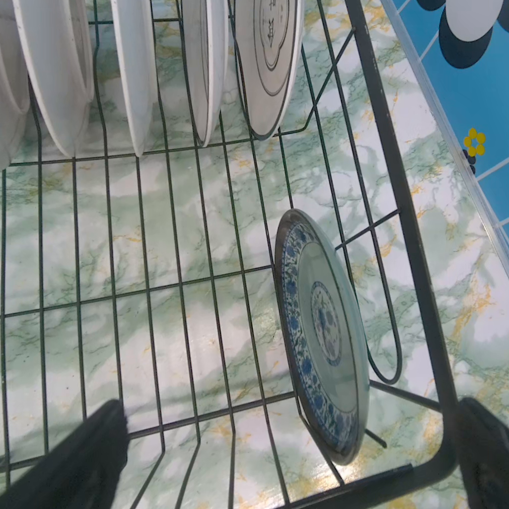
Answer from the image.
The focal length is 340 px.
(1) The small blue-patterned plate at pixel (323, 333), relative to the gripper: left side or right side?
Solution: right
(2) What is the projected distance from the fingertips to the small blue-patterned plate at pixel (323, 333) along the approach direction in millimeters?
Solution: ~99 millimetres
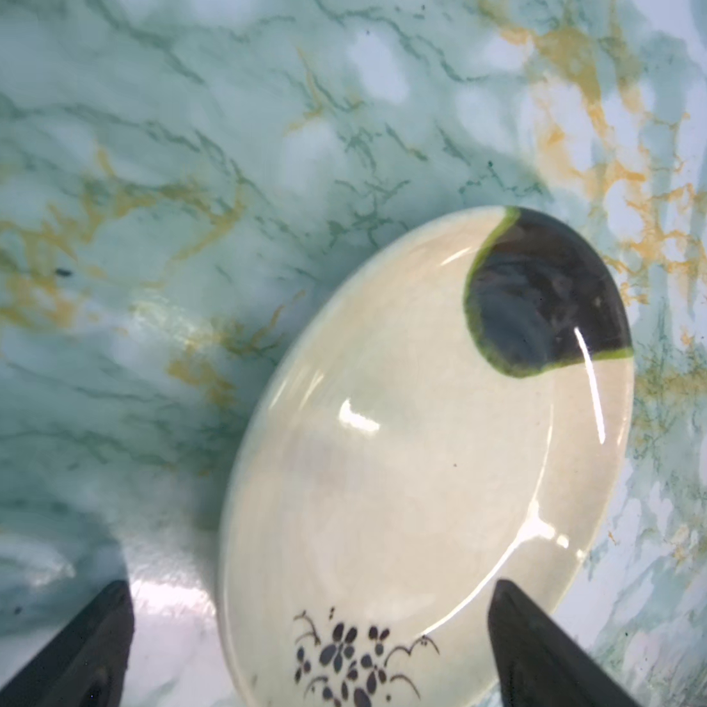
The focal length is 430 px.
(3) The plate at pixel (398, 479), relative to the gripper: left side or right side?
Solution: right
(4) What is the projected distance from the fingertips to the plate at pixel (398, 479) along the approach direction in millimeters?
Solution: ~39 millimetres
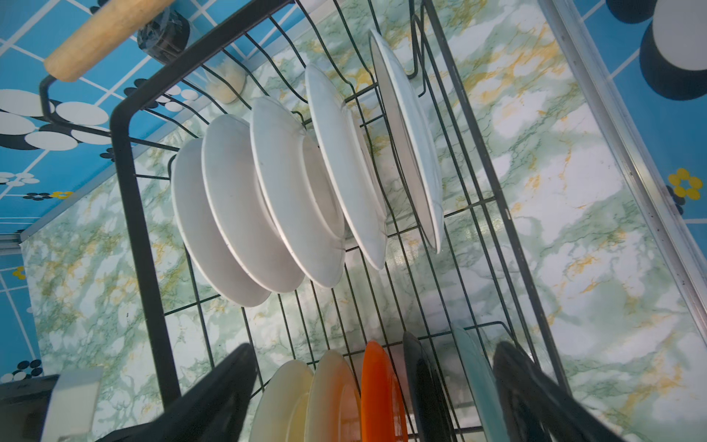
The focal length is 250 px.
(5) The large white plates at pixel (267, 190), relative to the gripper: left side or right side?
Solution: left
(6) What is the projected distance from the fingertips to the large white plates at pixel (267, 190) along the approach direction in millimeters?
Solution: ~86 millimetres
